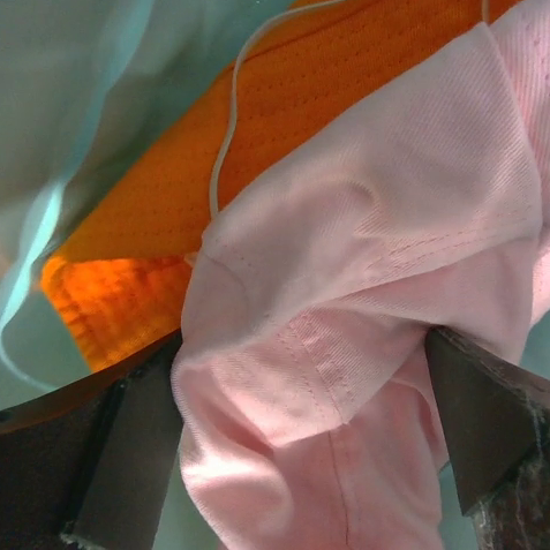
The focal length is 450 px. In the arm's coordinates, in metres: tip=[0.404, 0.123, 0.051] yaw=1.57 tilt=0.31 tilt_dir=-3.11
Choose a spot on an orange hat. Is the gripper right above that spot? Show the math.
Orange hat: at (323, 100)
Spot straight below the gripper: (312, 334)
Offset right in the picture ~ 0.003 m
Offset up in the picture ~ 0.070 m
Picture right, in the arm's axes = (cos(yaw), sin(yaw)) = (cos(1.57), sin(1.57)) = (0.001, 1.000)
Picture up, in the arm's axes = (-sin(yaw), cos(yaw)) = (-1.000, 0.001)
Move = offset right * picture right + offset up * picture up = 0.003 * (0.001, 1.000) + 0.070 * (-1.000, 0.001) = (-0.070, 0.003) m
Target = tip + move = (0.404, 0.123) + (-0.070, 0.003) = (0.334, 0.126) m
Distance to move = sqrt((-0.070)**2 + 0.003**2) = 0.070 m
Lined up (within 0.02 m)? 0.070 >= 0.02, so no
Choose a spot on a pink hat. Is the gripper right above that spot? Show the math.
Pink hat: at (300, 349)
Spot straight below the gripper: (312, 334)
Offset right in the picture ~ -0.003 m
Offset up in the picture ~ 0.014 m (as if seen from straight overhead; perspective puts the point's pixel below the landing spot)
Picture right, in the arm's axes = (cos(yaw), sin(yaw)) = (cos(1.57), sin(1.57)) = (0.001, 1.000)
Picture up, in the arm's axes = (-sin(yaw), cos(yaw)) = (-1.000, 0.001)
Move = offset right * picture right + offset up * picture up = -0.003 * (0.001, 1.000) + 0.014 * (-1.000, 0.001) = (-0.014, -0.003) m
Target = tip + move = (0.404, 0.123) + (-0.014, -0.003) = (0.390, 0.120) m
Distance to move = sqrt((-0.014)**2 + (-0.003)**2) = 0.014 m
Lined up (within 0.02 m)? 0.014 < 0.02, so yes
